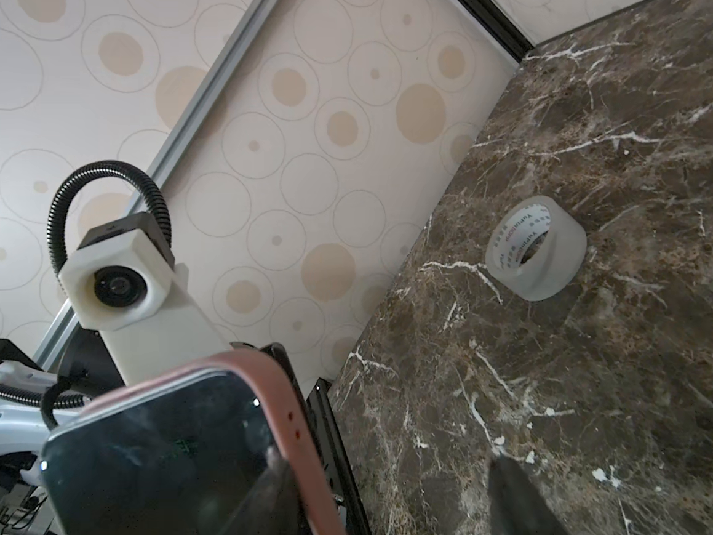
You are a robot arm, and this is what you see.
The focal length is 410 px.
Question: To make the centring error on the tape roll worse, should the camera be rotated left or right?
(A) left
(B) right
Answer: A

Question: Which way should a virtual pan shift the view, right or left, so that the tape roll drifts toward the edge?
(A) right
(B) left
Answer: B

